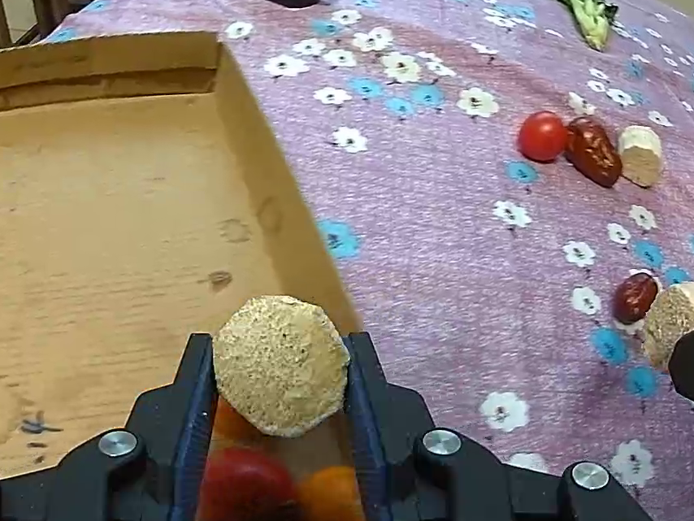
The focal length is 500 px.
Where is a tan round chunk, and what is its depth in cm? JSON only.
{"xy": [279, 375], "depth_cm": 10.6}
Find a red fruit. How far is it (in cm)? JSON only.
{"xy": [243, 491], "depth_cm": 12.5}
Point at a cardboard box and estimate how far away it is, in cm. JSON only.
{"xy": [42, 206], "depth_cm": 21.6}
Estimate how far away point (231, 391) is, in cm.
10.6
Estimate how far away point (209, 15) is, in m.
0.351
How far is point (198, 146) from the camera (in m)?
0.261
